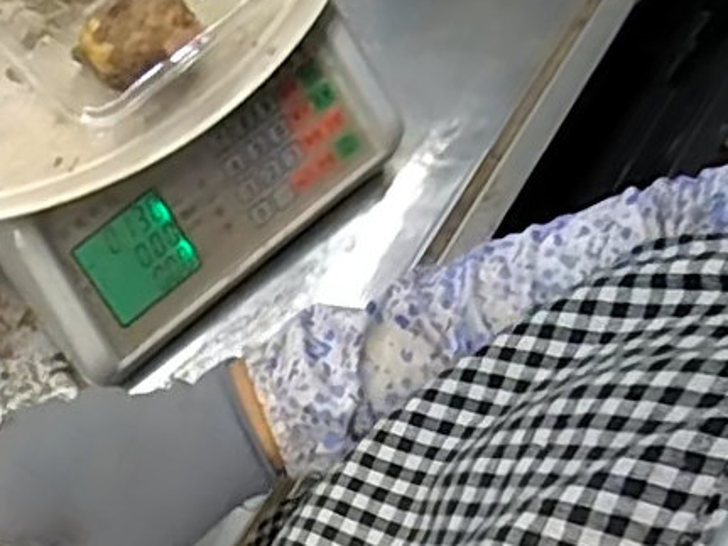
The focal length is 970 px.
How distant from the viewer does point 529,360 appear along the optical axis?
12.92 inches

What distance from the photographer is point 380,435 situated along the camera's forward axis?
1.138 ft

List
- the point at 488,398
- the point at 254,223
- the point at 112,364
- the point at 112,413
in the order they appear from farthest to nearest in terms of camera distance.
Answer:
1. the point at 254,223
2. the point at 112,364
3. the point at 112,413
4. the point at 488,398

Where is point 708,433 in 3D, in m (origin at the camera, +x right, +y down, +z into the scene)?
(0.076, 0.038, 0.243)

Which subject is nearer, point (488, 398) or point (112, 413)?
point (488, 398)

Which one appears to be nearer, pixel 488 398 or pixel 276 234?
pixel 488 398

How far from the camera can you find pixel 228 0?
50.3 cm

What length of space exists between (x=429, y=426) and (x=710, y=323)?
9.5 cm

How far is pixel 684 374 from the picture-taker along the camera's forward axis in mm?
263

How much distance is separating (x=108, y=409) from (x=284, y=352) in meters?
0.077

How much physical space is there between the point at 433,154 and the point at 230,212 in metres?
0.148

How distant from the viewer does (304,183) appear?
567 mm

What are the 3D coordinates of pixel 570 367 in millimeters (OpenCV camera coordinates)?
(60, 29, 313)

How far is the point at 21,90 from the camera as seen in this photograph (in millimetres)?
459

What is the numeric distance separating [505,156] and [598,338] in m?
0.309

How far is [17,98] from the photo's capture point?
456mm

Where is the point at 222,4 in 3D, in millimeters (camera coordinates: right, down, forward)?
(-74, -137, 502)

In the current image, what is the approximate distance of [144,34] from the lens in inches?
17.28

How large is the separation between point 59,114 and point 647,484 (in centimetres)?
32.7

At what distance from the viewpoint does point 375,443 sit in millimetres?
346

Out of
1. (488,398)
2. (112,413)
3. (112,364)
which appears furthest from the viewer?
(112,364)

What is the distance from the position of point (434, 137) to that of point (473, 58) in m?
0.070

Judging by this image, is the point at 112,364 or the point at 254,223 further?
the point at 254,223
